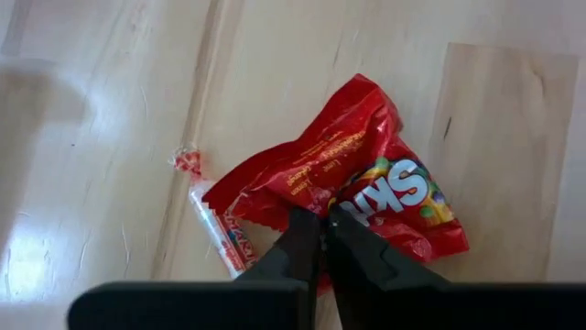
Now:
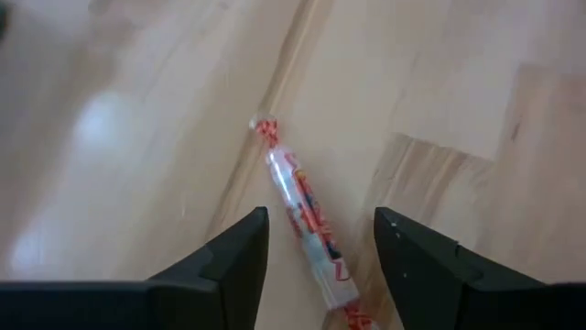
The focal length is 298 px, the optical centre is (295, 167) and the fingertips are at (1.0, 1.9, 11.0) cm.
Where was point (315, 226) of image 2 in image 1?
[241, 263]
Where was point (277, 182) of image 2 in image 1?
[202, 220]
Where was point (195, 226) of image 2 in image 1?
[140, 268]
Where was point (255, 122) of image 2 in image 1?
[175, 159]
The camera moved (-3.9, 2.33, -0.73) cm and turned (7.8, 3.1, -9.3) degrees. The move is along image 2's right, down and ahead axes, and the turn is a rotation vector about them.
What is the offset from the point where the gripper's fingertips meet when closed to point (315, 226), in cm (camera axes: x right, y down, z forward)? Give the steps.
Match in image 1: (241, 263)
Lens distortion: small
With the camera's turn undone = (241, 263) rotated by (-7.8, -3.1, 9.3) degrees = (201, 299)
Parallax in x = 201 − 315 = -114 px
Pixels from centre = 201 − 295 = -94 px
Depth = (focal length × move right − pixels from centre × move ahead) ÷ parallax = (298 × (-3.9) − (-94) × (-0.73)) ÷ (-114) = (-1162.2 − 68.62) ÷ (-114) = -1230.82 ÷ (-114) = 10.8 cm
Right of the camera = (x − centre x) × depth ÷ focal length = (315 − 295) × 10.8 ÷ 298 = 0.7 cm
Down from the camera = (y − centre y) × depth ÷ focal length = (226 − 167) × 10.8 ÷ 298 = 2.1 cm
From the fingertips = (right, down, depth) − fingertips = (0.7, 2.1, 10.8) − (1.0, 1.9, 11.0) = (-0.3, 0.2, -0.2) cm
Between the fingers? yes
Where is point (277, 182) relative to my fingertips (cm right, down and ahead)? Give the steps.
Match in image 1: (202, 220)
Lens distortion: small
With the camera's turn undone = (202, 220) rotated by (-7.8, -3.1, 9.3) degrees = (170, 246)
Parallax in x = 170 − 277 = -107 px
Pixels from centre = 170 − 295 = -125 px
Depth = (focal length × move right − pixels from centre × move ahead) ÷ parallax = (298 × (-3.9) − (-125) × (-0.73)) ÷ (-107) = (-1162.2 − 91.25) ÷ (-107) = -1253.45 ÷ (-107) = 11.7 cm
Right of the camera = (x − centre x) × depth ÷ focal length = (277 − 295) × 11.7 ÷ 298 = -0.7 cm
Down from the camera = (y − centre y) × depth ÷ focal length = (182 − 167) × 11.7 ÷ 298 = 0.6 cm
From the fingertips = (right, down, depth) − fingertips = (-0.7, 0.6, 11.7) − (1.0, 1.9, 11.0) = (-1.7, -1.3, 0.7) cm
Between the fingers? maybe
